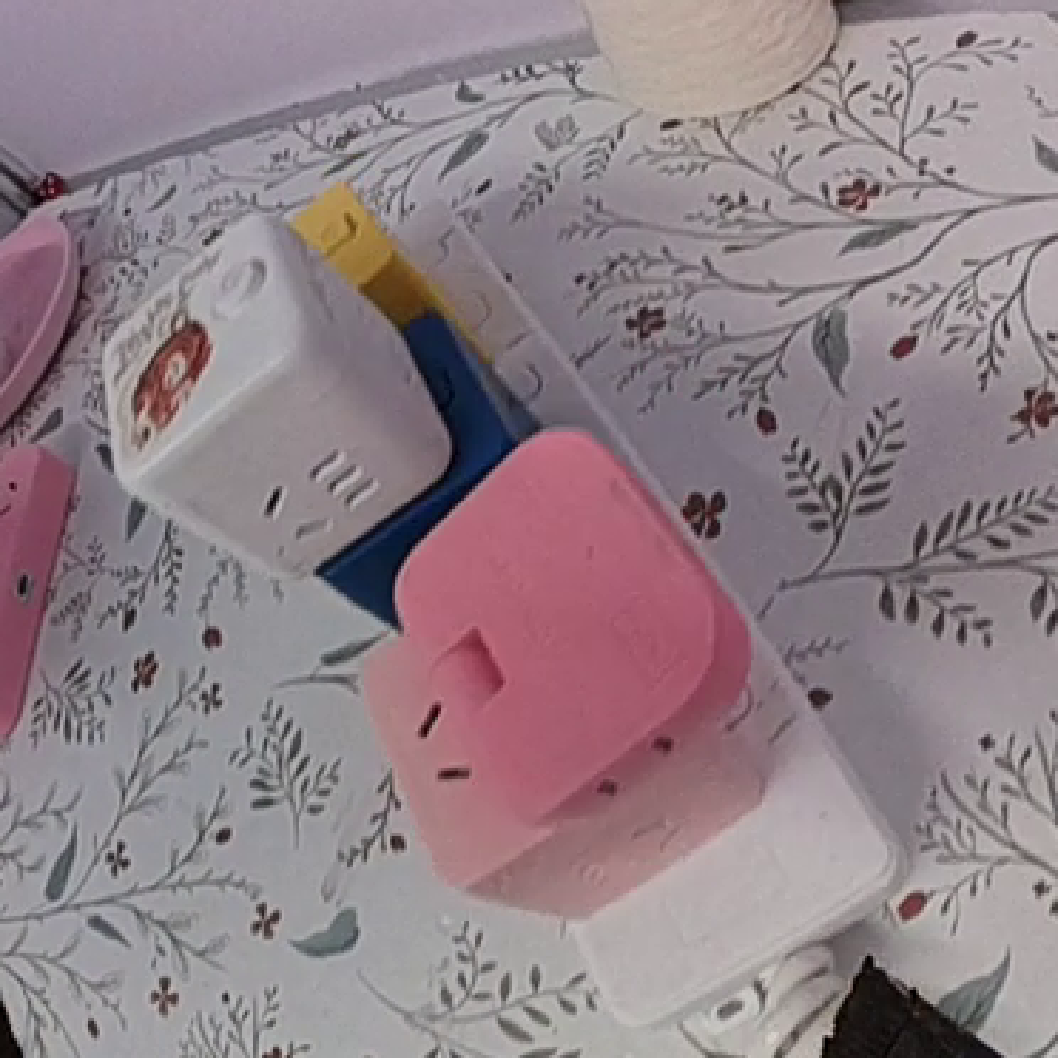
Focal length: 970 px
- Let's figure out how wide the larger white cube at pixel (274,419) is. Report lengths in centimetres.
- 6.4 cm
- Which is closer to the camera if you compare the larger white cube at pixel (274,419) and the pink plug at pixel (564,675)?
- The pink plug
